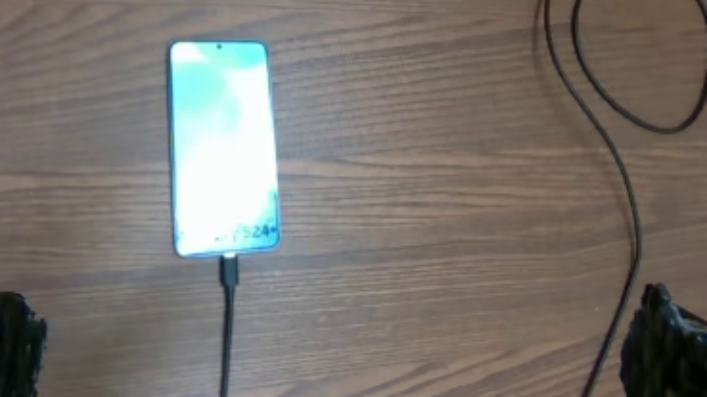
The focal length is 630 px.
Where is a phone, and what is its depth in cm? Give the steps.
Pixel: (221, 117)
Endpoints: (220, 41), (226, 254)
Size in pixels = sqrt((226 - 220)^2 + (254 - 41)^2) = 213 px
Real size: about 15.7 cm
Distance from the camera = focal length * real size / size in pixels = 630 * 15.7 / 213 = 46.4 cm
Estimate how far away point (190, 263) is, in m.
0.445
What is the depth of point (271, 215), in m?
0.460
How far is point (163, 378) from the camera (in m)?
0.425
